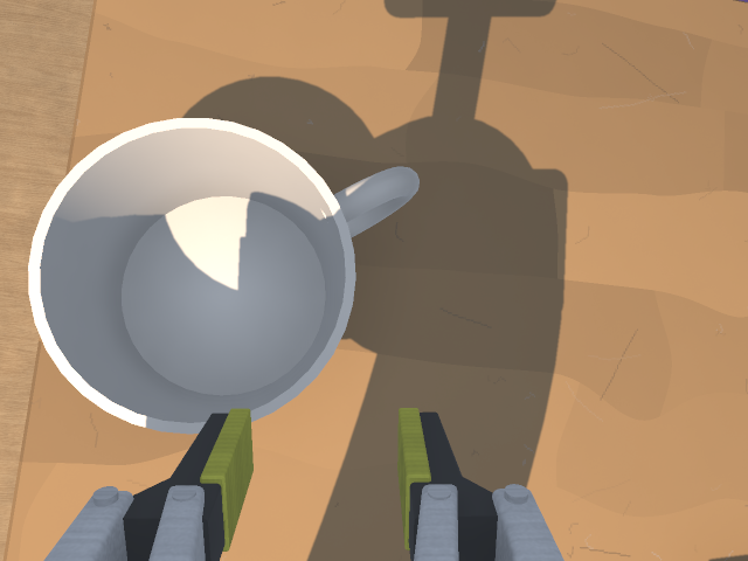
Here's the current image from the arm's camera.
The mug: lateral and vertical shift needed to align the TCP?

left: 5.9 centimetres, up: 1.7 centimetres

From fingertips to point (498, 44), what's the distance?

21.5 centimetres

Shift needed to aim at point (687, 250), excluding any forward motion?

right: 16.4 centimetres, up: 1.8 centimetres

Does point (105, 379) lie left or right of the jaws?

left

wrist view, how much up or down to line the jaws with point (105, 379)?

up: 0.5 centimetres

